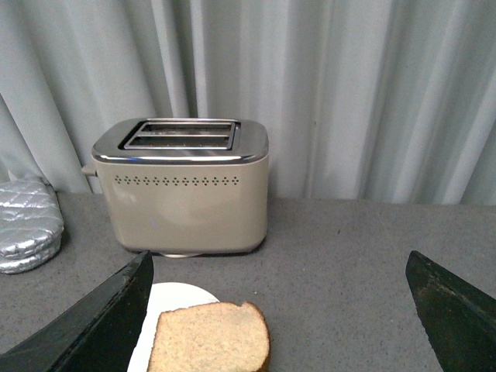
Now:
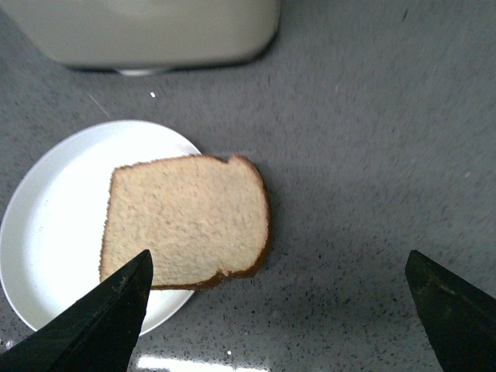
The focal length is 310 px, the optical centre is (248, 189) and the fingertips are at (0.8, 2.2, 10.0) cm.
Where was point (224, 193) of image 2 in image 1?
[239, 325]
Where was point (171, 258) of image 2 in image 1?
[202, 369]
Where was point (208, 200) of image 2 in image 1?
[229, 329]
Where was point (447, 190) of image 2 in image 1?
[381, 330]
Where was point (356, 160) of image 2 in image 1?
[320, 312]
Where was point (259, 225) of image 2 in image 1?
[263, 343]
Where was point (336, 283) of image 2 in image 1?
out of view
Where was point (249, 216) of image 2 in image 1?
[256, 338]
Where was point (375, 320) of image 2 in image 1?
out of view
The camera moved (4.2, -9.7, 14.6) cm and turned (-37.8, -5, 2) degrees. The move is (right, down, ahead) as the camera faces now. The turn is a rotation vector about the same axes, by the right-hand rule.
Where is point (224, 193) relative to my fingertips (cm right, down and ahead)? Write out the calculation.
In image 1: (239, 325)
Lens distortion: small
Corrected for the turn = (239, 325) rotated by (37.8, 5, -2) degrees = (268, 111)
Disparity in y = 111 − 193 = -82 px
Pixels from centre = 111 − 189 = -78 px
Depth = (focal length × move down − pixels from centre × move ahead) ÷ disparity = (310 × (-9.7) − (-78) × 14.6) ÷ (-82) = (-3007 − (-1138.8)) ÷ (-82) = -1868.2 ÷ (-82) = 22.8 cm
Right of the camera = (x − centre x) × depth ÷ focal length = (224 − 248) × 22.8 ÷ 310 = -1.8 cm
Down from the camera = (y − centre y) × depth ÷ focal length = (193 − 189) × 22.8 ÷ 310 = 0.3 cm
Offset = (right, down, depth) − fingertips = (-1.8, 0.3, 22.8) − (0.8, 2.2, 10.0) = (-2.6, -1.9, 12.8) cm
Between the fingers? no
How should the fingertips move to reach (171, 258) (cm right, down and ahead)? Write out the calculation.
In image 1: (202, 369)
Lens distortion: small
Corrected for the turn = (202, 369) rotated by (37.8, 5, -2) degrees = (236, 148)
Disparity in y = 148 − 258 = -110 px
Pixels from centre = 148 − 189 = -41 px
Depth = (focal length × move down − pixels from centre × move ahead) ÷ disparity = (310 × (-9.7) − (-41) × 14.6) ÷ (-110) = (-3007 − (-598.6)) ÷ (-110) = -2408.4 ÷ (-110) = 21.9 cm
Right of the camera = (x − centre x) × depth ÷ focal length = (171 − 248) × 21.9 ÷ 310 = -5.4 cm
Down from the camera = (y − centre y) × depth ÷ focal length = (258 − 189) × 21.9 ÷ 310 = 4.9 cm
Offset = (right, down, depth) − fingertips = (-5.4, 4.9, 21.9) − (0.8, 2.2, 10.0) = (-6.2, 2.7, 11.9) cm
Between the fingers? no
